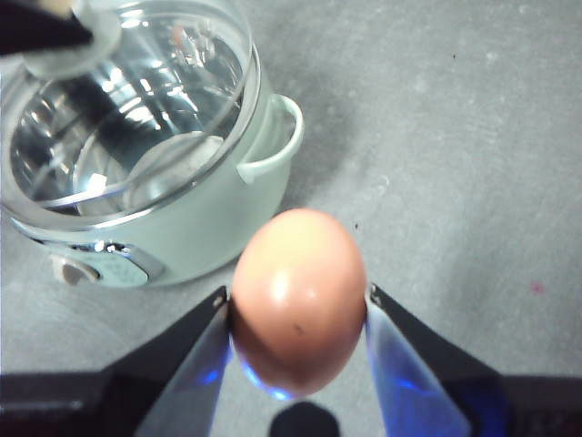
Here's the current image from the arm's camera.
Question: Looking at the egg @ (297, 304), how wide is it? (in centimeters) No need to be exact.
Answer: Roughly 4 cm

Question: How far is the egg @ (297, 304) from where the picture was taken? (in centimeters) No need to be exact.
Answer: Roughly 11 cm

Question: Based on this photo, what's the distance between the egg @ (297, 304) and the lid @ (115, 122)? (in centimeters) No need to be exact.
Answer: Roughly 40 cm

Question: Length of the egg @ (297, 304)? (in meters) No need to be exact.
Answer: Roughly 0.05 m

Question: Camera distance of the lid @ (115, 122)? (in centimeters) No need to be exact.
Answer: Roughly 43 cm

